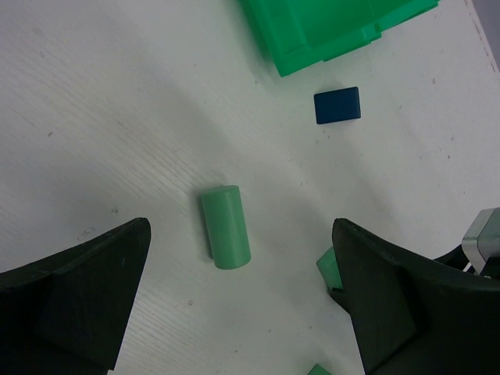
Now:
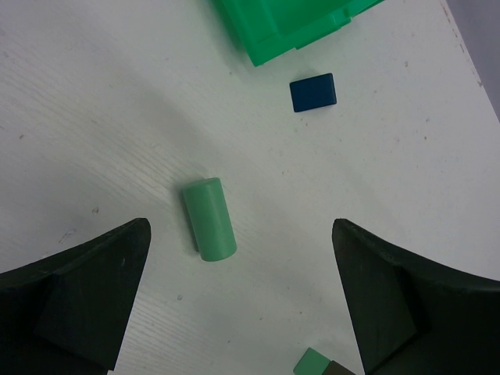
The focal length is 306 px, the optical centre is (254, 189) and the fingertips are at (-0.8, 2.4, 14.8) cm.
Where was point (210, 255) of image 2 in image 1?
[223, 263]
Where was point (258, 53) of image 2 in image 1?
[285, 64]
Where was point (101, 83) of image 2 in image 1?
[129, 86]
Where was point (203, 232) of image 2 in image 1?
[218, 239]
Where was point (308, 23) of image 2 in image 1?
[338, 36]
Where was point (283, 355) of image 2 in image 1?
[290, 368]
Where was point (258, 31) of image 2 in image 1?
[287, 42]
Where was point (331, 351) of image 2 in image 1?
[339, 369]
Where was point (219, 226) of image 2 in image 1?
[235, 234]
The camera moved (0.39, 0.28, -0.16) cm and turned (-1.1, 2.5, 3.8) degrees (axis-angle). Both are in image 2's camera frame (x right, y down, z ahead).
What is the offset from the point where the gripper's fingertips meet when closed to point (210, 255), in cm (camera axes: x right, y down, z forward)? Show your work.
In image 1: (223, 263)
Lens distortion: small
Without the rotation = (223, 263) rotated by (1.1, -2.5, -3.8) degrees = (214, 259)
Parallax in x = 214 − 210 = 4 px, too small to triangulate
Depth ≈ 22.6 cm
Right of the camera = (x − centre x) × depth / focal length = (210 − 254) × 22.6 / 306 = -3.2 cm
Down from the camera = (y − centre y) × depth / focal length = (255 − 189) × 22.6 / 306 = 4.9 cm
Offset = (right, down, depth) − fingertips = (-3.2, 4.9, 22.6) − (-0.8, 2.4, 14.8) = (-2.4, 2.5, 7.8) cm
Between the fingers? no
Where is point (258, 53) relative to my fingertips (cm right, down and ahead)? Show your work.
In image 1: (285, 64)
Lens distortion: small
Without the rotation = (285, 64) rotated by (1.1, -2.5, -3.8) degrees = (263, 56)
Parallax in x = 263 − 258 = 5 px, too small to triangulate
Depth ≈ 23.5 cm
Right of the camera ≈ 0.2 cm
Down from the camera ≈ -10.6 cm
Offset = (right, down, depth) − fingertips = (0.2, -10.6, 23.5) − (-0.8, 2.4, 14.8) = (1.0, -13.0, 8.7) cm
Between the fingers? no
